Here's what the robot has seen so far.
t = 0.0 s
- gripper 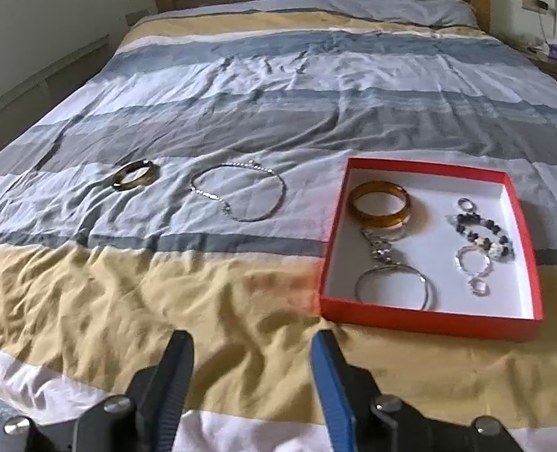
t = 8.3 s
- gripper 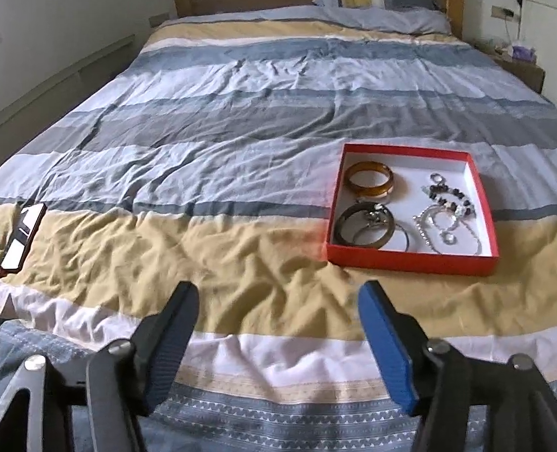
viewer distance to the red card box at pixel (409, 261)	12.5 inches
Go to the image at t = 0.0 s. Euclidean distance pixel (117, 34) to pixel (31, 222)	77.7 inches
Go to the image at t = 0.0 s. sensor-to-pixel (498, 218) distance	13.7 inches
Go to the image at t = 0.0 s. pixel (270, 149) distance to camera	20.1 inches
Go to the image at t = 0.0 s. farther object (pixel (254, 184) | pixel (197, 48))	Pixel (197, 48)
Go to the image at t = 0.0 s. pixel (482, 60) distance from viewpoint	32.5 inches
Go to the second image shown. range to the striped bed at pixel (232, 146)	21.5 inches
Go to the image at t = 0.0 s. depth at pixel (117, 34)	72.4 inches
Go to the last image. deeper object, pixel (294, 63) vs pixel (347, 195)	Pixel (294, 63)
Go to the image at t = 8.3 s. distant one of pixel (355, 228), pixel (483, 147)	Pixel (483, 147)
